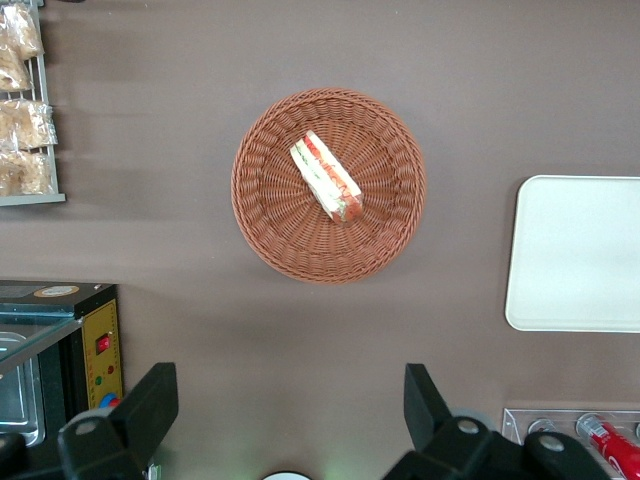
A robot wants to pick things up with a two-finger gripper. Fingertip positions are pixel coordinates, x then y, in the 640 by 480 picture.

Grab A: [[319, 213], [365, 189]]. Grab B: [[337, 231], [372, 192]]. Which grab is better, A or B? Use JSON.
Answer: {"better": "A", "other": "slips"}

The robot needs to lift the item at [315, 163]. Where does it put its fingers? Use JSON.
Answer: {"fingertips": [[309, 204], [357, 169]]}

